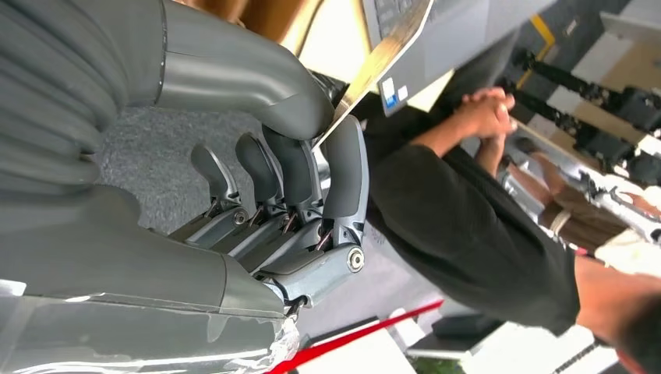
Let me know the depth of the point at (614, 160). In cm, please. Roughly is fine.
About 150 cm.
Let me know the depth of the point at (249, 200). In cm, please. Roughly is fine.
About 159 cm.
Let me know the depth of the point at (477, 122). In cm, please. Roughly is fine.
About 60 cm.
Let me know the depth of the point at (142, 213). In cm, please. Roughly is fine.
About 132 cm.
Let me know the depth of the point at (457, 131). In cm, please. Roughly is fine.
About 59 cm.
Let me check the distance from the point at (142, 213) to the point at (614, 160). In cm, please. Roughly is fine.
Roughly 205 cm in a straight line.
